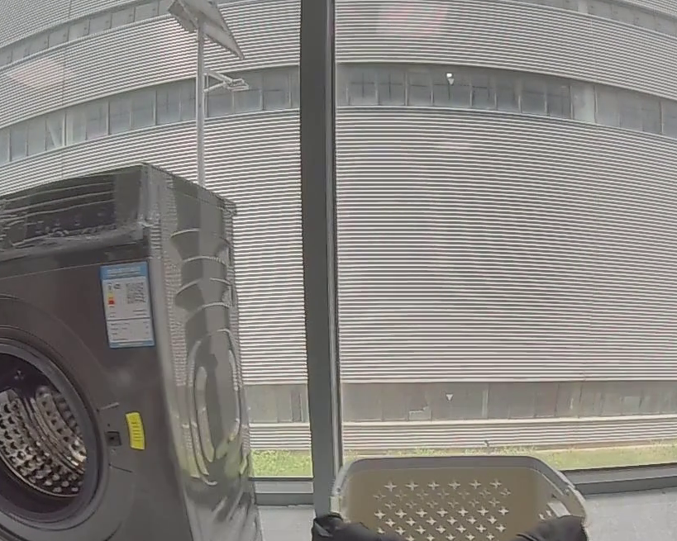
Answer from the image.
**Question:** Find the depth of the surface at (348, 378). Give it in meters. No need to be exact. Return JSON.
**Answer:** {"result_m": 1.20}

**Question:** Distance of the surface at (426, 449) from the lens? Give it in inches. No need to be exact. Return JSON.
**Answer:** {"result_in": 47}

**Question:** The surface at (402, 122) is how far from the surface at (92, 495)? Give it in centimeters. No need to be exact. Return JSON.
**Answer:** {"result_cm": 111}

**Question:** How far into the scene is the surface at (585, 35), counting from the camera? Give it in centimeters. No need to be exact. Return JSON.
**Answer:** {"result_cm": 113}

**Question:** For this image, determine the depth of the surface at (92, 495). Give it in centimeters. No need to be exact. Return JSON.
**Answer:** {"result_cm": 56}

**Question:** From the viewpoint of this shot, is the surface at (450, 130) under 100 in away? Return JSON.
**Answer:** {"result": true}

